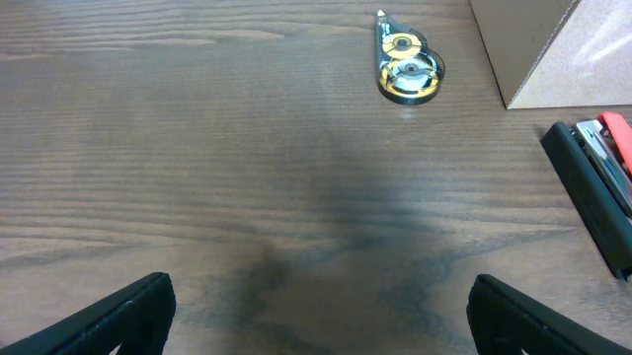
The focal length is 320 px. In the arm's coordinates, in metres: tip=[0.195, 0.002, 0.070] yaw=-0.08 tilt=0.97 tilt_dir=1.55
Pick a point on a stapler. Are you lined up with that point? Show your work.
Stapler: at (587, 147)
Spot straight below the gripper: (329, 320)
Offset right in the picture ≈ 0.149 m
Offset up in the picture ≈ 0.089 m
Picture right, in the arm's axes = (cos(yaw), sin(yaw)) = (cos(-0.08), sin(-0.08)) = (0.997, -0.080)
Picture up, in the arm's axes = (-sin(yaw), cos(yaw)) = (0.080, 0.997)
Move = offset right × picture right + offset up × picture up = 0.149 × (0.997, -0.080) + 0.089 × (0.080, 0.997) = (0.156, 0.077) m
Target = tip + move = (0.195, 0.002) + (0.156, 0.077) = (0.351, 0.079) m
Length of the move = √(0.156² + 0.077²) = 0.174 m
Lined up (within 0.02 m)? 0.174 ≥ 0.02, so no
